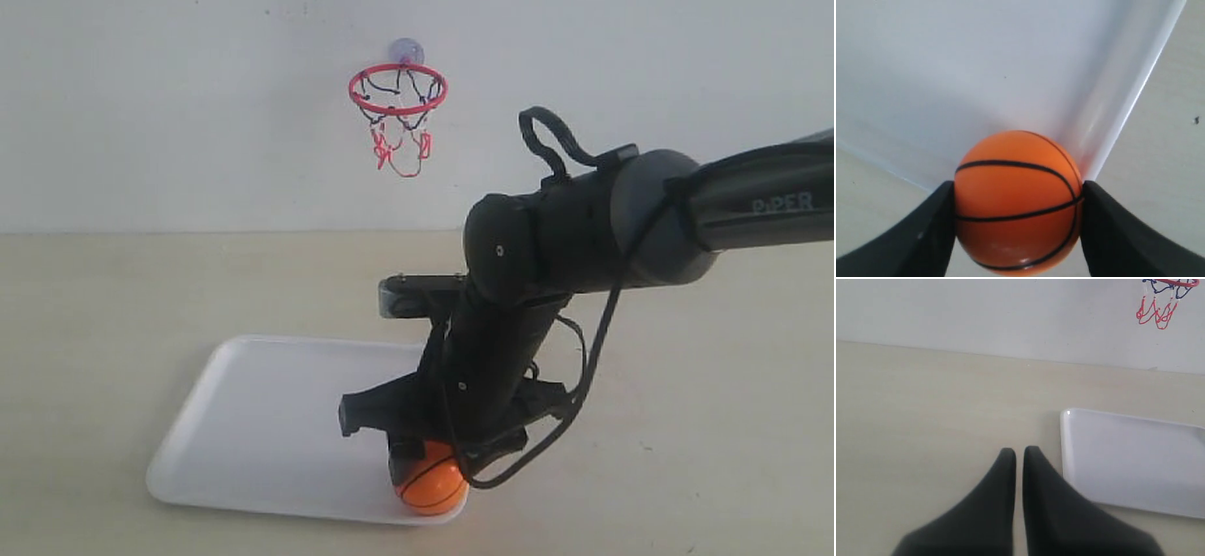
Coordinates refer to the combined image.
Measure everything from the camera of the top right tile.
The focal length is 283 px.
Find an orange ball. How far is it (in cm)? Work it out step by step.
Location: (1017, 202)
Opposite edges: (955, 203), (1081, 203)
Span in pixels = 1081 - 955 = 126 px
Real span ≈ 4.8 cm
Depth = focal length * real span / span in pixels = 283 * 4.8 / 126 = 10.8 cm
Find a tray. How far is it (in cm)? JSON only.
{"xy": [979, 70], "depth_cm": 15.2}
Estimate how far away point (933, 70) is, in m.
0.158
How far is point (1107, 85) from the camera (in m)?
0.138
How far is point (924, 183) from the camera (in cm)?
17.0
